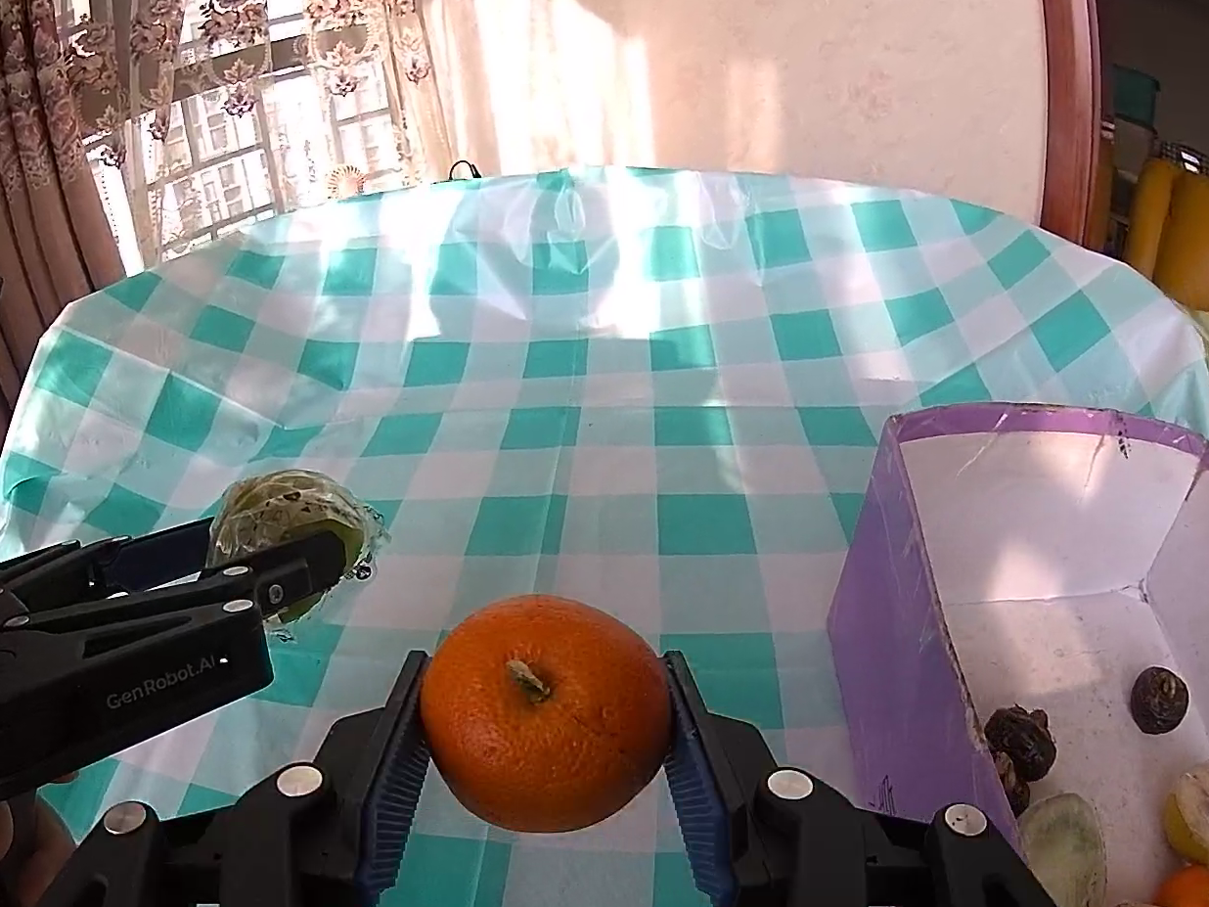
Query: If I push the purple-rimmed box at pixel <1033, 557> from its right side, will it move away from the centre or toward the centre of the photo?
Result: toward the centre
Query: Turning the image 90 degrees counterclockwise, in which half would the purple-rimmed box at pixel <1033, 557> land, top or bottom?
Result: top
